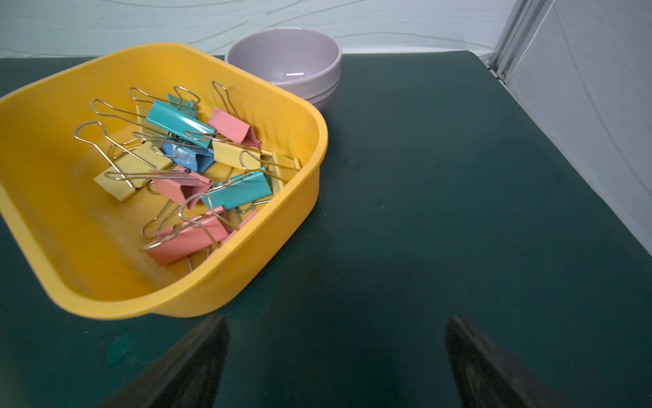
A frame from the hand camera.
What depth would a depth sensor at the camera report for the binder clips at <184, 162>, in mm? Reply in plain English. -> The camera sees the binder clips at <184, 162> at a depth of 215 millimetres.
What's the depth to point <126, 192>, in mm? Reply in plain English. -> The distance between the lens and point <126, 192> is 210 millimetres.
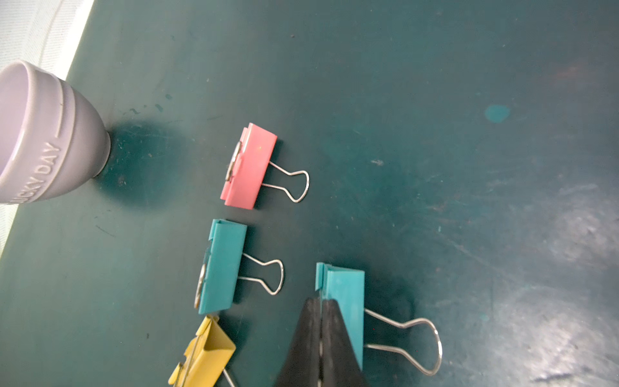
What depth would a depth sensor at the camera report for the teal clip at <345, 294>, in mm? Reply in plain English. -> The camera sees the teal clip at <345, 294> at a depth of 91 millimetres.
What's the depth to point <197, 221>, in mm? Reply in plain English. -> The distance between the lens and point <197, 221> is 173 millimetres.
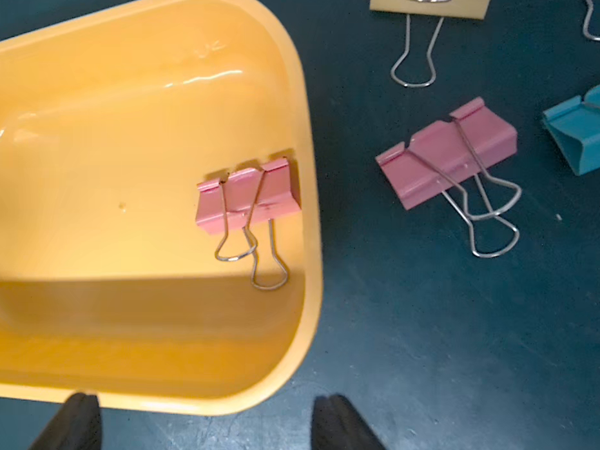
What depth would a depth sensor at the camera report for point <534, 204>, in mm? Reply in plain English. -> The camera sees point <534, 204> at a depth of 225 millimetres.
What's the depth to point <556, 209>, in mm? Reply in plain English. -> The distance between the lens and point <556, 209> is 224 millimetres.
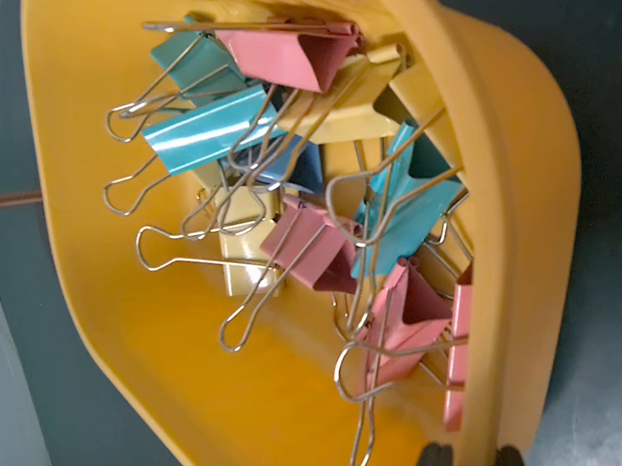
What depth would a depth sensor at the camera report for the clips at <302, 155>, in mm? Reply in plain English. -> The camera sees the clips at <302, 155> at a depth of 179 millimetres.
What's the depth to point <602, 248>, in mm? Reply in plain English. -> The distance between the lens and point <602, 248> is 115 millimetres.
